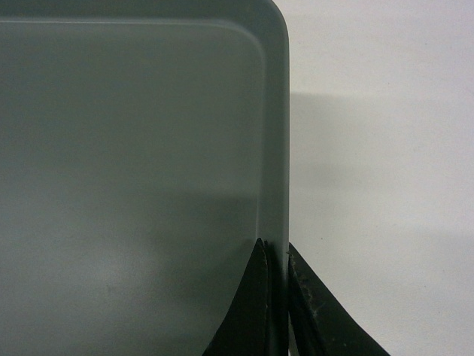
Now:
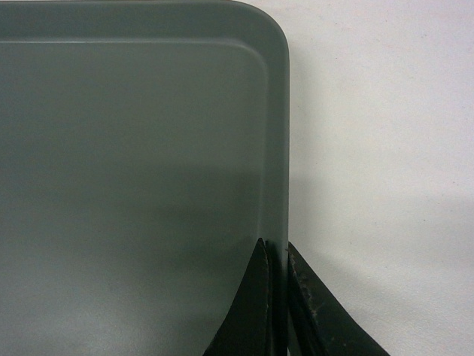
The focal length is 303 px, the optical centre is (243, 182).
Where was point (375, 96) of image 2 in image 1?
[327, 95]
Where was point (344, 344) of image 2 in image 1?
on the gripper
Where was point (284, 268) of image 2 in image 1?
on the gripper
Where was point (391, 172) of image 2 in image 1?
[338, 139]
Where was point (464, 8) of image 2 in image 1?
[380, 39]
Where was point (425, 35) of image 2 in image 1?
[357, 57]
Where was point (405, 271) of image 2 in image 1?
[348, 191]
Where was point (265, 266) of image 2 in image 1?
on the gripper
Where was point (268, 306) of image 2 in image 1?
on the gripper
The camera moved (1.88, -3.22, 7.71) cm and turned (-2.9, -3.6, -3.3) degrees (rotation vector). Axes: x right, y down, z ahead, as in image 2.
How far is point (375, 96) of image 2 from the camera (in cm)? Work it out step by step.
Match in image 1: (327, 95)
Lens distortion: small
Corrected for the turn = (327, 95) rotated by (2.9, 3.6, 3.3) degrees = (355, 82)
Shift in x = 355 - 375 = -20 px
Pixels from centre = 355 - 243 = 112 px
Depth = (focal length * move right - pixels from centre * move ahead) / shift = (303 * 1.88 - 112 * 7.71) / (-20) = (569.64 - 863.52) / (-20) = -293.88 / (-20) = 14.7 cm
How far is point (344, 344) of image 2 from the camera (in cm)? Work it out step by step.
Match in image 1: it moves with the camera, so can't triangulate
Depth: about 6.0 cm
